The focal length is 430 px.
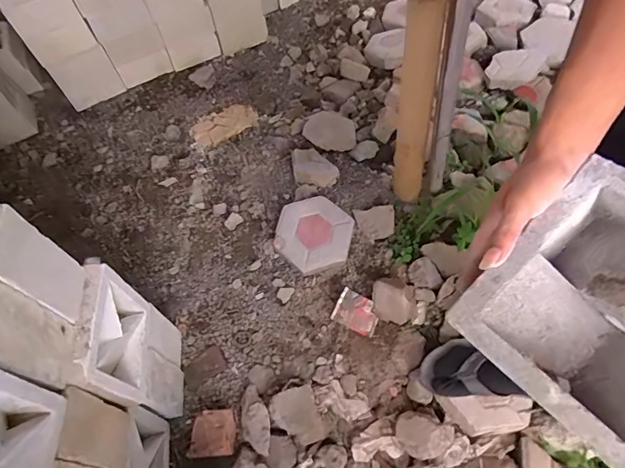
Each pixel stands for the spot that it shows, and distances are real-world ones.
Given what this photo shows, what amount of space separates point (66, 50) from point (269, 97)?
0.67m

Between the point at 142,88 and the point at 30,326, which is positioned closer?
the point at 30,326

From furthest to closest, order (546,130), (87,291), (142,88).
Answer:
(142,88) → (87,291) → (546,130)

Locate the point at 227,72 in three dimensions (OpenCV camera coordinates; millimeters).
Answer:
(-326, -623, 1650)

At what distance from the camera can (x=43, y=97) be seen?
1.65 meters

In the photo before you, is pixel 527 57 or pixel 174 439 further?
pixel 527 57

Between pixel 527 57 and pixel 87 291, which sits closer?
pixel 87 291

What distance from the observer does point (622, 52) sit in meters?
0.35

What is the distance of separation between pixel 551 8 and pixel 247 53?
3.850 feet

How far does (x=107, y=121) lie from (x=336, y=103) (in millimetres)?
811

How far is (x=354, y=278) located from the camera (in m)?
1.13

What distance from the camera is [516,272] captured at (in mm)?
377

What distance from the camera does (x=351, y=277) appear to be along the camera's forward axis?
44.46 inches

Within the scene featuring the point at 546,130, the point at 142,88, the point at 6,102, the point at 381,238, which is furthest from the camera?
the point at 142,88

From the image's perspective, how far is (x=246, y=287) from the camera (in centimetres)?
113.8

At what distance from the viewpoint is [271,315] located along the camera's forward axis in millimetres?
1096

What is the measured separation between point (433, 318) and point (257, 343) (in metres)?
0.44

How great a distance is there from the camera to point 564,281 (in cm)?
38.1

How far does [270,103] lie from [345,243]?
2.202ft

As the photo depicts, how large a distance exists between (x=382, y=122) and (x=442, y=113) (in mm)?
377

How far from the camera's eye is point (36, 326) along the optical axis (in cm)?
60.0

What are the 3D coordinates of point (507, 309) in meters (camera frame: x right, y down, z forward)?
(0.173, 0.067, 0.380)

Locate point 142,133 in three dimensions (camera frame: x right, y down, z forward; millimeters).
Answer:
(-592, -349, 1487)
